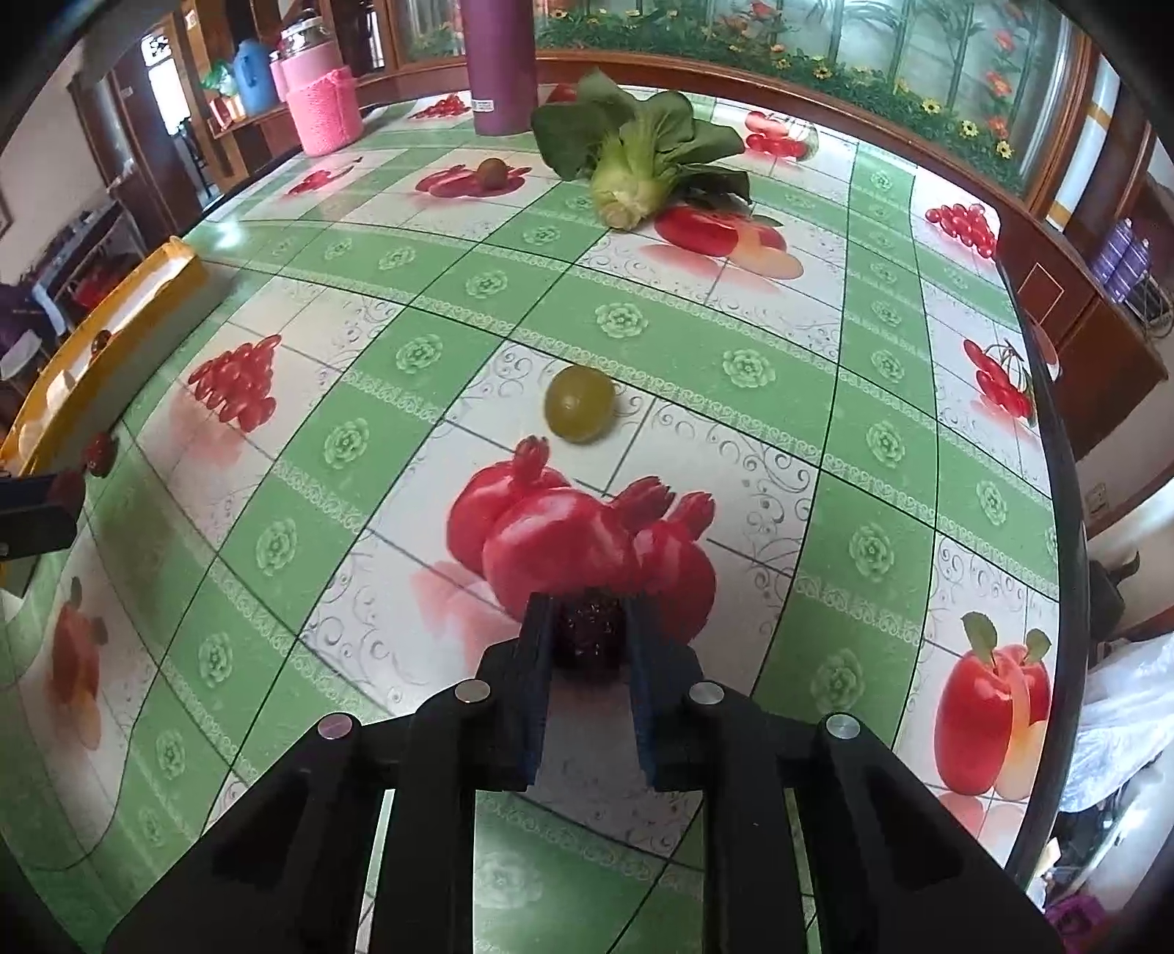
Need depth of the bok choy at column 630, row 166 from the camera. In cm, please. 19.7 cm
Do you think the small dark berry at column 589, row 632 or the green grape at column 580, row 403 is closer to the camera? the small dark berry
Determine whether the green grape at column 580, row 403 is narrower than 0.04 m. yes
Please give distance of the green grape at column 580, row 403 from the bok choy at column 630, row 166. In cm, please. 16.0 cm
